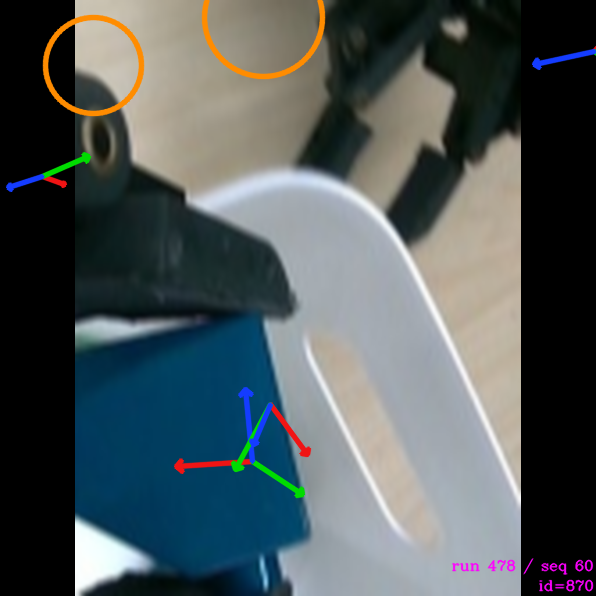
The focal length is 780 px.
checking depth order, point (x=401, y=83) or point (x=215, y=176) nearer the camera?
point (x=215, y=176)
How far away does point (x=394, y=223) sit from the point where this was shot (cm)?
34.2
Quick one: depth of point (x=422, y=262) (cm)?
40.8
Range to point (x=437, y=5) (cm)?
28.0
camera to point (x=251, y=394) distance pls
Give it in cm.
8.9
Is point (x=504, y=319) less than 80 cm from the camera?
yes
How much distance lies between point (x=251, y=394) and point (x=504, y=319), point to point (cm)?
36.7
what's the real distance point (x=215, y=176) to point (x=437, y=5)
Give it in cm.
11.7
